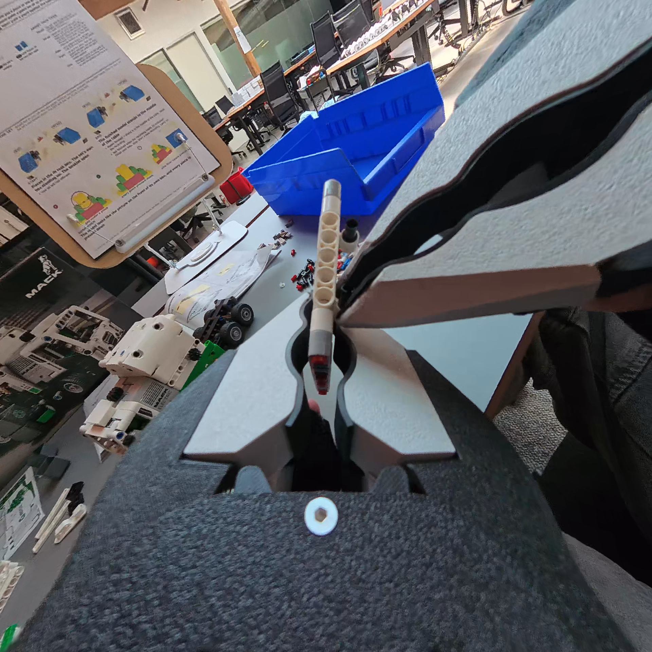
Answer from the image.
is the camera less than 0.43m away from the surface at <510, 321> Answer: yes
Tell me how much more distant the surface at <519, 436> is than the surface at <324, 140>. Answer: around 0.168m
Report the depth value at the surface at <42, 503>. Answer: around 0.340m
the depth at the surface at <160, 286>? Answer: around 0.657m
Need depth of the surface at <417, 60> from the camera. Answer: around 3.034m
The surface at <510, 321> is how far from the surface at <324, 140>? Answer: around 0.574m
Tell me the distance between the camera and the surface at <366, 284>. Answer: around 0.082m
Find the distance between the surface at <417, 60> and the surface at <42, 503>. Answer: around 4.377m
